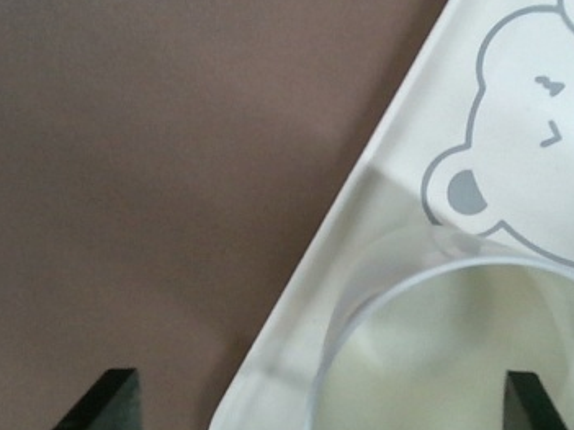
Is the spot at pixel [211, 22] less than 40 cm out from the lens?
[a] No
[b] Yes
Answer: [b]
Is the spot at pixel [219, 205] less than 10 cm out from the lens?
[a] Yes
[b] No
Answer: [b]
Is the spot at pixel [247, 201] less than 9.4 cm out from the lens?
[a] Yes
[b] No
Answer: [b]
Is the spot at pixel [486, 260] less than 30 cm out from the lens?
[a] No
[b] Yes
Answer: [b]
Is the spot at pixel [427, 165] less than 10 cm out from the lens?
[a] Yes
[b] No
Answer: [b]
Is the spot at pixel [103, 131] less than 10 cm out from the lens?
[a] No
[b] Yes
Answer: [a]
